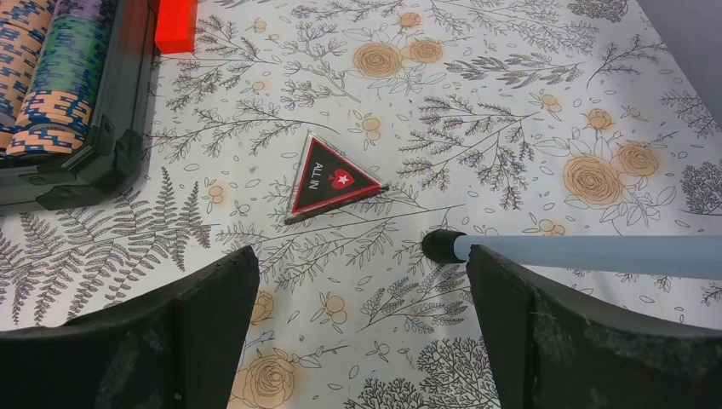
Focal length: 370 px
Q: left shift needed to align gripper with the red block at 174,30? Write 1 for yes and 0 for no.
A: 1
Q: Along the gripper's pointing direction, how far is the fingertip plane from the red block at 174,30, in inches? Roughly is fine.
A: 8 in more.
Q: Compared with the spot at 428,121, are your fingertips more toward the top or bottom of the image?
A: The fingertips are closer to the bottom edge than the spot at 428,121.
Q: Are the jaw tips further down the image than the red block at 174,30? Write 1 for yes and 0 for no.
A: 1.
